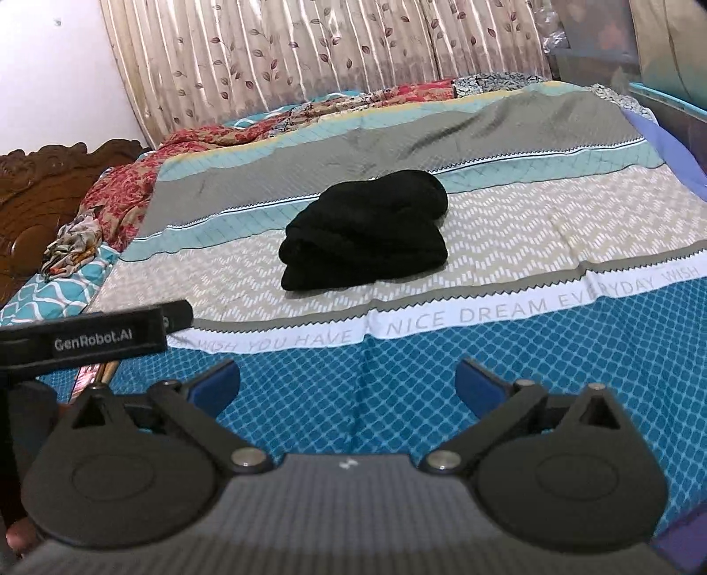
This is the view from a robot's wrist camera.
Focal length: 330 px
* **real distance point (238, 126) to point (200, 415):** 144.9 centimetres
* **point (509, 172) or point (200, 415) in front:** Point (200, 415)
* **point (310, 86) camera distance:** 121.3 centimetres
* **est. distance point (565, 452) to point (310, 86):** 146.4 centimetres
